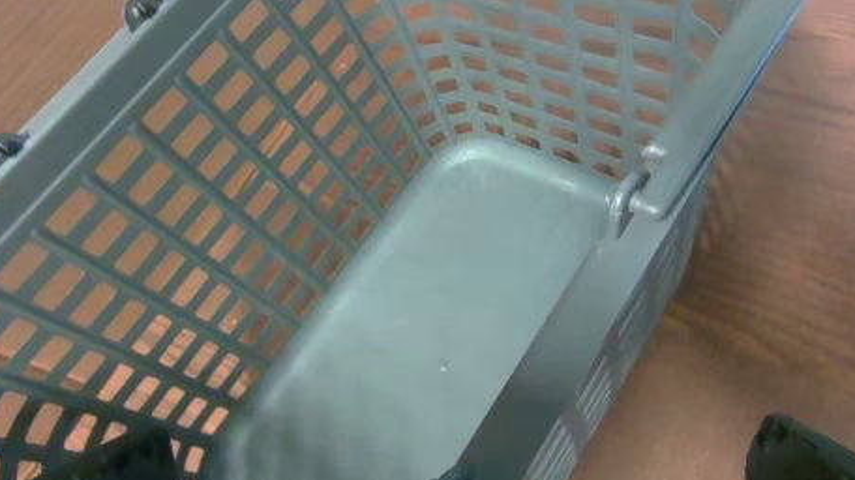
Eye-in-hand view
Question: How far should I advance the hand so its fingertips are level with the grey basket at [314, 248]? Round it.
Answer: About 34 centimeters, forward only.

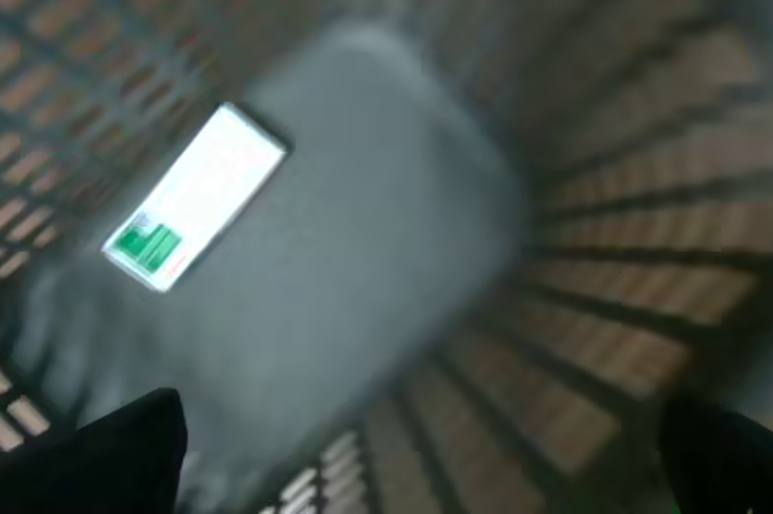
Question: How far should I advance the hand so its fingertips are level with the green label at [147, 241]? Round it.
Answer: About 25 centimeters, forward only.

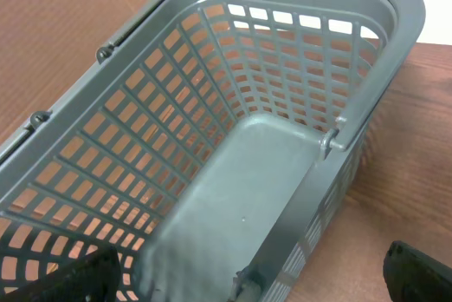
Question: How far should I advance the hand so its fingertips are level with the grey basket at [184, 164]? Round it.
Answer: About 34 centimeters, forward only.

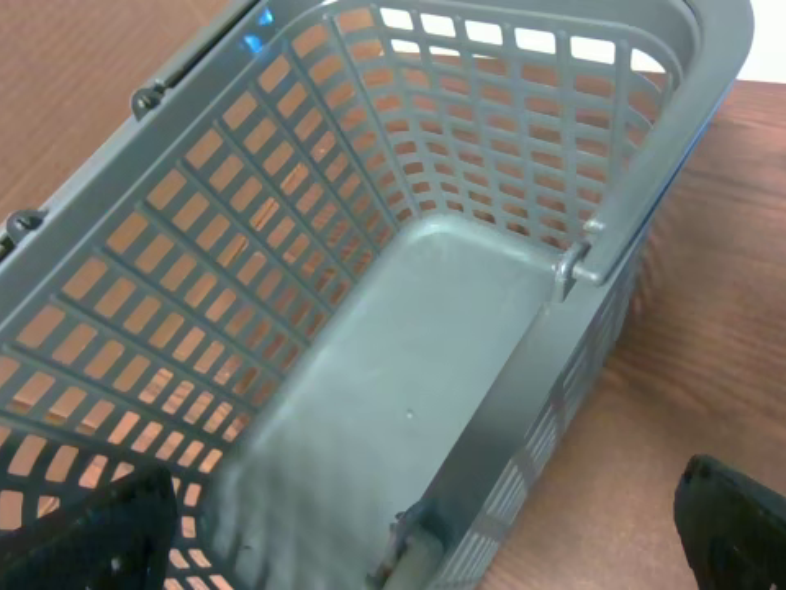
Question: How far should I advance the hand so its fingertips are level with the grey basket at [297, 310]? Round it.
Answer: About 34 centimeters, forward only.

